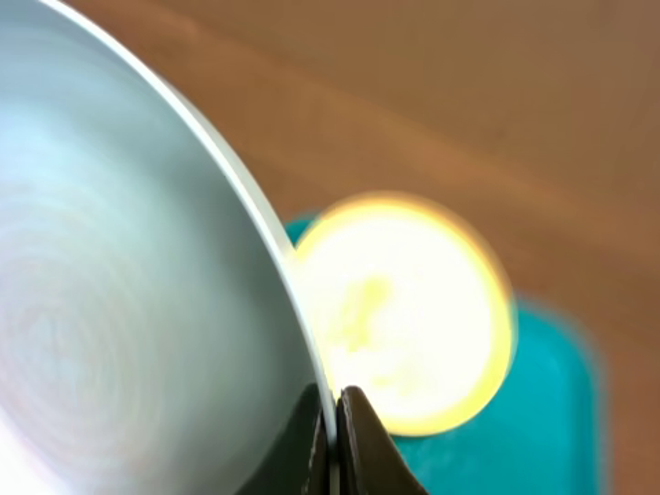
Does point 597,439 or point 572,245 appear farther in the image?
point 572,245

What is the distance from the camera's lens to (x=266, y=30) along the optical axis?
50.1 cm

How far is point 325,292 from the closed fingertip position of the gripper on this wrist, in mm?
282

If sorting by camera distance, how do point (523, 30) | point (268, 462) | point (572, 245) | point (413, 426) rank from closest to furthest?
point (268, 462) → point (413, 426) → point (523, 30) → point (572, 245)

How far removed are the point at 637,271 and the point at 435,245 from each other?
28.3cm

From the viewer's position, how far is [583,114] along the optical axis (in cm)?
46.4

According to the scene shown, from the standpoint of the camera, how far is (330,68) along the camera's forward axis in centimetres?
50.5

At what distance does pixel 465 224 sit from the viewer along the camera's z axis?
48.5cm

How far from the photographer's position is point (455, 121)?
0.508m

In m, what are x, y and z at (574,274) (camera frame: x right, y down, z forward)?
(0.274, 0.030, 0.497)

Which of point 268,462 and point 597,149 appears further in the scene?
point 597,149

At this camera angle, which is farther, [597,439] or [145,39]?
[145,39]

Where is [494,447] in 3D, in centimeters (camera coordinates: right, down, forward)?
(13.0, 15.8, 35.1)

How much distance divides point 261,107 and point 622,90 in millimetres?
370

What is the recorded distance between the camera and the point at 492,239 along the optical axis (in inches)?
19.08

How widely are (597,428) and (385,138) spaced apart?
0.361 m

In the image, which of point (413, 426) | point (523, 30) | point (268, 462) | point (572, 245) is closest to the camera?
point (268, 462)

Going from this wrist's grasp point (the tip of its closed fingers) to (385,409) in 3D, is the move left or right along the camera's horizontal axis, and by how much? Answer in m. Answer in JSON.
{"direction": "right", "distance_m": 0.042}

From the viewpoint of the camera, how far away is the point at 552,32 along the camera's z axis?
43.0 cm

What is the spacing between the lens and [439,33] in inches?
17.89

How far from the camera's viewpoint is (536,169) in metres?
0.521

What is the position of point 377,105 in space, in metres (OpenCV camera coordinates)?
(0.055, -0.166, 0.518)

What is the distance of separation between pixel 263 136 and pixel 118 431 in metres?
0.378

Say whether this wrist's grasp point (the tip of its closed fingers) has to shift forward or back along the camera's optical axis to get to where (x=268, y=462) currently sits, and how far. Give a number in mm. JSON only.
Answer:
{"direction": "back", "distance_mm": 33}

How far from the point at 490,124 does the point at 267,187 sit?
0.861 feet

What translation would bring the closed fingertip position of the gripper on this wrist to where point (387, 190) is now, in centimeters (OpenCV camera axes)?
(6.1, -9.5, 38.1)

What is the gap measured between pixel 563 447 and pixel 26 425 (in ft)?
1.270
